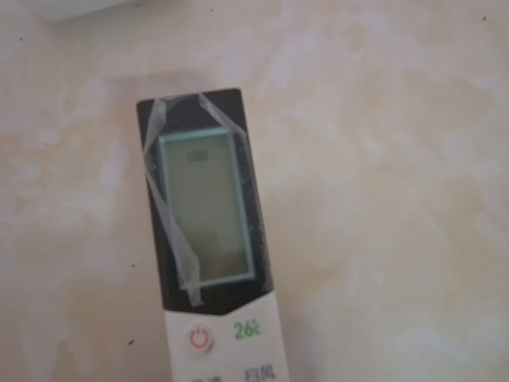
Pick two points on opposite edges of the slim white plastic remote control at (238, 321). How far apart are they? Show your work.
Real size ≈ 2.8 cm
Opposite edges: (167, 332), (278, 316)
Apparent size = sqrt((278 - 167)^2 + (332 - 316)^2) = 112 px
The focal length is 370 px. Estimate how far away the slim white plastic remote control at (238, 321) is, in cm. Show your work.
Distance from the camera = focal length * real size / apparent size = 370 * 2.8 / 112 = 9.2 cm
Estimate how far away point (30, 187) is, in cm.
11.6
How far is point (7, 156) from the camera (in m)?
0.117
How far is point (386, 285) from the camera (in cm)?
12.2
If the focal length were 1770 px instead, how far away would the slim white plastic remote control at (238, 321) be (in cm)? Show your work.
Distance from the camera = focal length * real size / apparent size = 1770 * 2.8 / 112 = 44.2 cm
